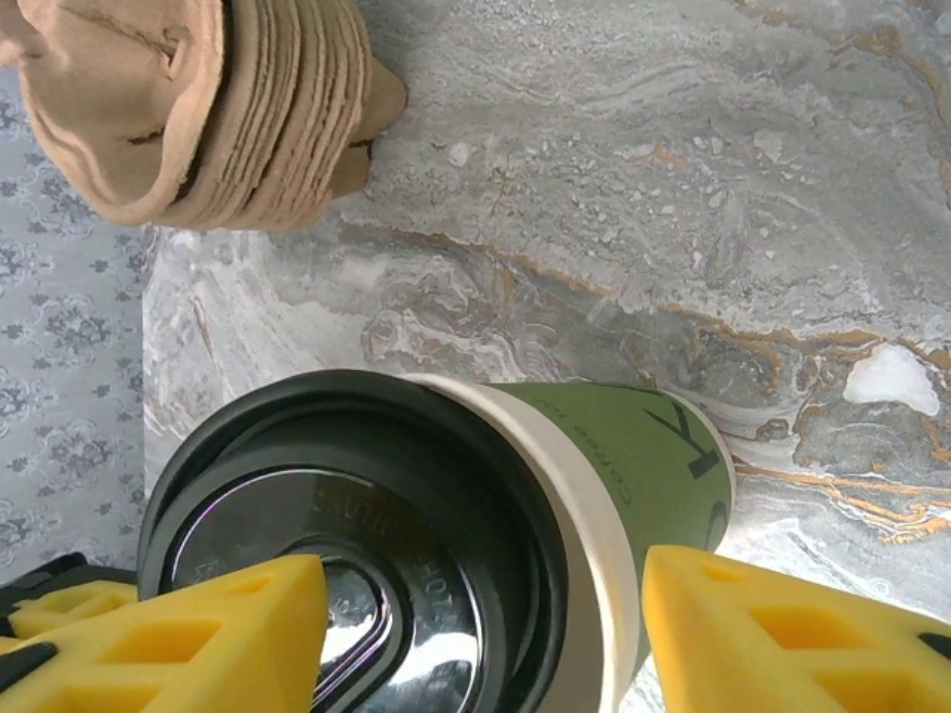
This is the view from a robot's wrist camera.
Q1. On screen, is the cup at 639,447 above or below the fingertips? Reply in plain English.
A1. In the image, the cup at 639,447 is above the fingertips.

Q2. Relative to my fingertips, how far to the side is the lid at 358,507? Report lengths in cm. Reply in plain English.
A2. The arm's lateral step to align the jaws with the lid at 358,507 is 2.0 cm to the left.

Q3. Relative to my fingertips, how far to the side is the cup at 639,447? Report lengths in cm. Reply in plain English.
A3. The arm's lateral step to align the jaws with the cup at 639,447 is 3.8 cm to the right.

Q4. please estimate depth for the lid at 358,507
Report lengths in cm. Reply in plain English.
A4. Along the camera's viewing axis, the lid at 358,507 is 9.4 cm out.

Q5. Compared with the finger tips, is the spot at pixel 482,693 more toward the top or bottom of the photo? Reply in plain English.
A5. The spot at pixel 482,693 is closer to the bottom edge than the finger tips.

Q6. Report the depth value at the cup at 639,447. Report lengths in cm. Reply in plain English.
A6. The z-distance from the camera to the cup at 639,447 is 13.8 cm.

